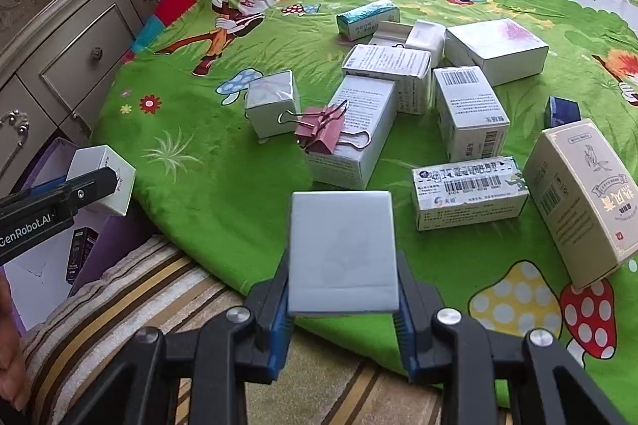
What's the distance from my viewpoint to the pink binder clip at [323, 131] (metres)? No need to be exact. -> Maybe 0.19 m.
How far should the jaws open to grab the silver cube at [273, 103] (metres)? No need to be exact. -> My estimate is 0.04 m.
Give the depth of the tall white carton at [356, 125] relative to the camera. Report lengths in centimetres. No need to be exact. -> Roughly 21 cm from the viewpoint.
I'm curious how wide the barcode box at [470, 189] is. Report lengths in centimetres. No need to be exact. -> Somewhere near 4 cm.
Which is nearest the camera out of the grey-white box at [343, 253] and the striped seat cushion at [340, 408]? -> The nearer one is the grey-white box.
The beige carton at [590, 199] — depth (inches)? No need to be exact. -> About 5 in from the camera.
